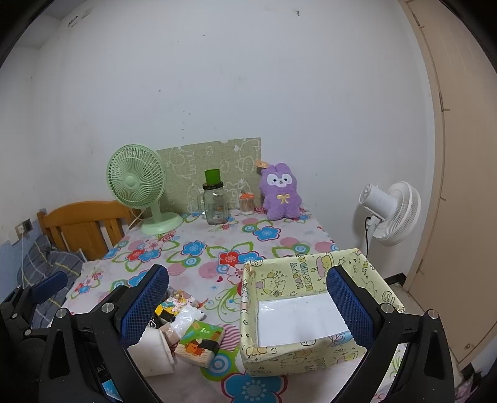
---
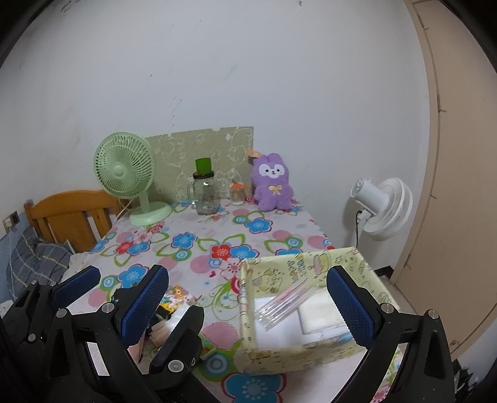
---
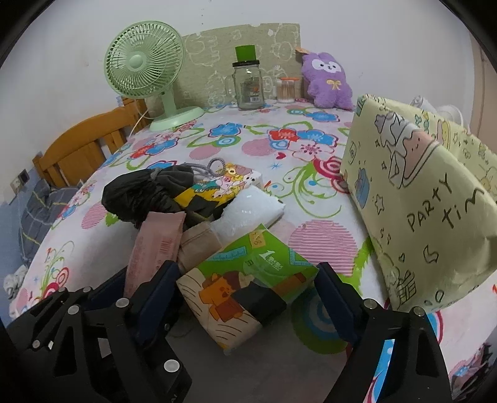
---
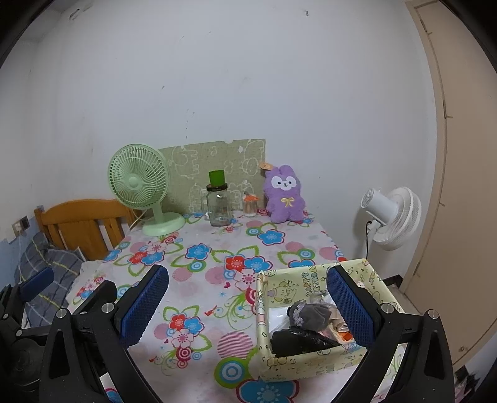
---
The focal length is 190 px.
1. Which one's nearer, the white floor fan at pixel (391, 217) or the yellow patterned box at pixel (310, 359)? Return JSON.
{"estimate": "yellow patterned box"}
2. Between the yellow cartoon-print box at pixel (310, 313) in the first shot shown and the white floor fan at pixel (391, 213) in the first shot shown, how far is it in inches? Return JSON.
{"estimate_in": 23.5}
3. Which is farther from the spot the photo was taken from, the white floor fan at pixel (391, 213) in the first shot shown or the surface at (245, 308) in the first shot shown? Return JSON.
{"estimate": "white floor fan at pixel (391, 213) in the first shot shown"}
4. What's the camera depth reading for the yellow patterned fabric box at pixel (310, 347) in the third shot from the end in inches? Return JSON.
{"estimate_in": 5.7}
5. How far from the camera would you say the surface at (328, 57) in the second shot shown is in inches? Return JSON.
{"estimate_in": 21.1}
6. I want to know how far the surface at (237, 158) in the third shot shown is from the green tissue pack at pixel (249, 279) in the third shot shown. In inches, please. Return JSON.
{"estimate_in": 7.4}
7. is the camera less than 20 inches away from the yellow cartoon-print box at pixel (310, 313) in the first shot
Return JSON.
{"estimate": true}
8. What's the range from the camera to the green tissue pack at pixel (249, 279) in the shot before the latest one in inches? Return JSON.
{"estimate_in": 4.1}
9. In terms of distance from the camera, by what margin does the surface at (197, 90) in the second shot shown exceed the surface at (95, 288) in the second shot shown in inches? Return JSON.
{"estimate_in": 10.4}
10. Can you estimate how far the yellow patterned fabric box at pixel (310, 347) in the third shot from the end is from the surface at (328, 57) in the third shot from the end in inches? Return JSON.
{"estimate_in": 35.6}
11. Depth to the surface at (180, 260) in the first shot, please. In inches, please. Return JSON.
{"estimate_in": 18.5}
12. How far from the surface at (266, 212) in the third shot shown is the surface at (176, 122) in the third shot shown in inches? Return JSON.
{"estimate_in": 17.0}
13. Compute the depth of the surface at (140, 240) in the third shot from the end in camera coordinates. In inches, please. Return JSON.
{"estimate_in": 19.9}
